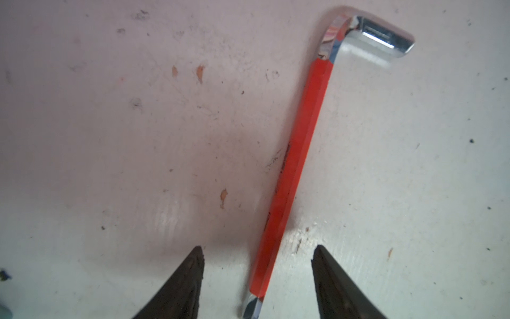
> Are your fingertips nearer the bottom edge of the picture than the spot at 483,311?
no
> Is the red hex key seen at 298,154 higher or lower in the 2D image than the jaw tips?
higher
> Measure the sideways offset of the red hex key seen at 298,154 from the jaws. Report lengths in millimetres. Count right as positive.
+23
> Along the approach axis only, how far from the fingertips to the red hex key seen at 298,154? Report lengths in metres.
0.023
